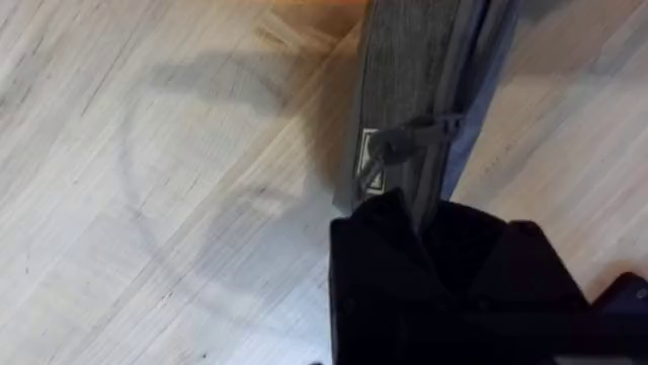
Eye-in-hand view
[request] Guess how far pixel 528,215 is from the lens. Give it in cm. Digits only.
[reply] 28.1
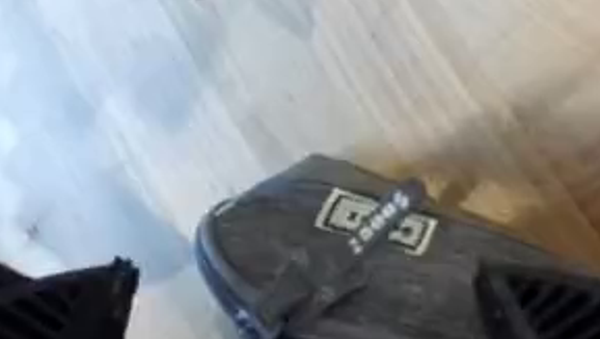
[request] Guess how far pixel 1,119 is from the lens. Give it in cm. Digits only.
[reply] 34.9
